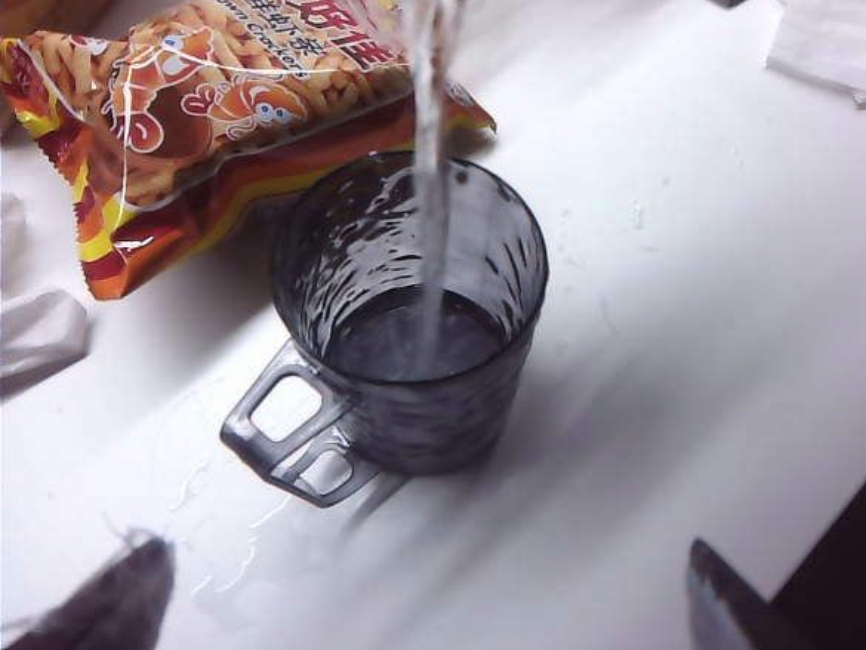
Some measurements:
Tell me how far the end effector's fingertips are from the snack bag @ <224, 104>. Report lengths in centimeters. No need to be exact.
21
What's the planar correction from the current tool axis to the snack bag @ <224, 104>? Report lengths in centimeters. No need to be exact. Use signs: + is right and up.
(-9, 2)
